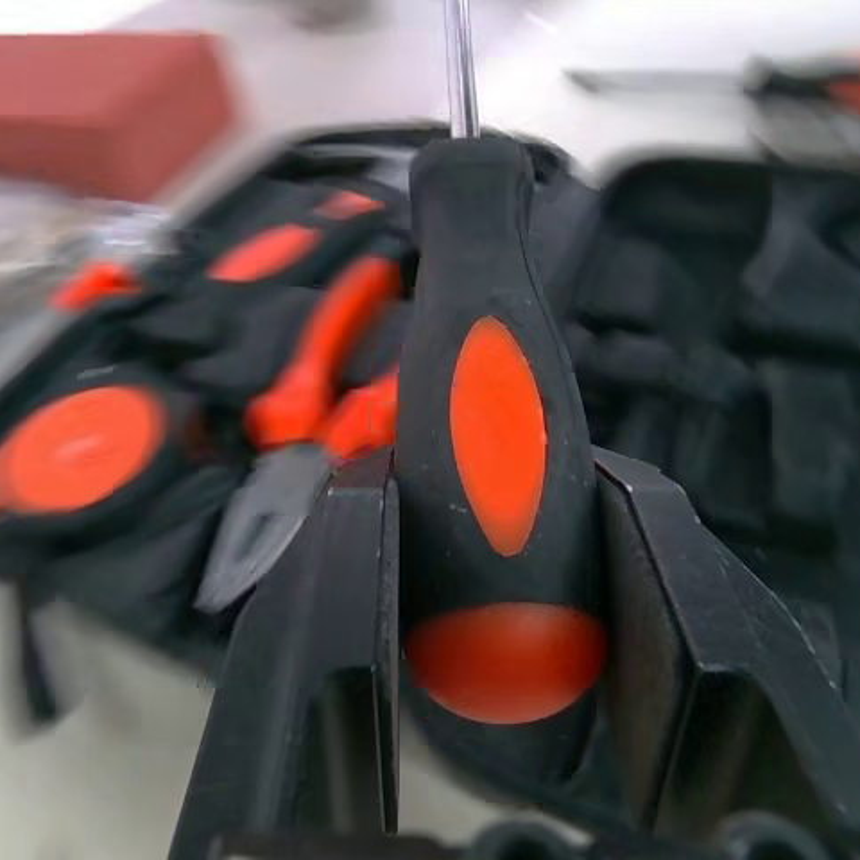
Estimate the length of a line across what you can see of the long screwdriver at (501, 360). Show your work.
Actual size ≈ 2.1 cm
Opposite edges: (400, 368), (566, 355)
Size in pixels = sqrt((566 - 400)^2 + (368 - 355)^2) = 167 px
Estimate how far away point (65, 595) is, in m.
0.162
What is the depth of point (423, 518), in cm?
7.7
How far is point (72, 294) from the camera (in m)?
0.267
